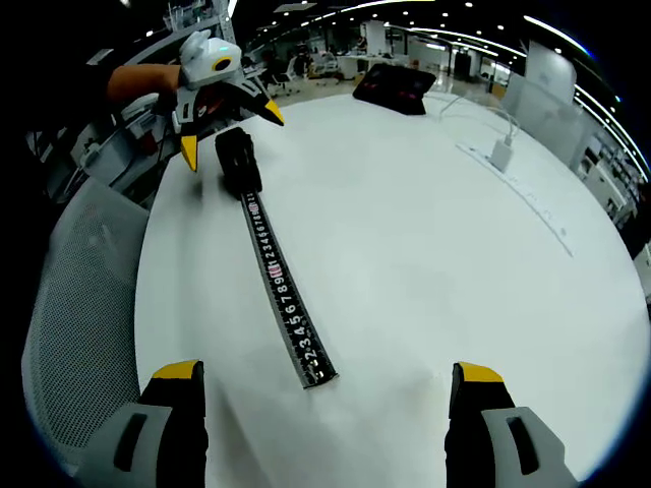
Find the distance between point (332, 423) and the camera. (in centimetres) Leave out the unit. 12.0
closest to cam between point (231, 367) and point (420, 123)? point (231, 367)
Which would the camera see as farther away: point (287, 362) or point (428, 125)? point (428, 125)
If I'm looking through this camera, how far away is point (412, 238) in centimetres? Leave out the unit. 20.3
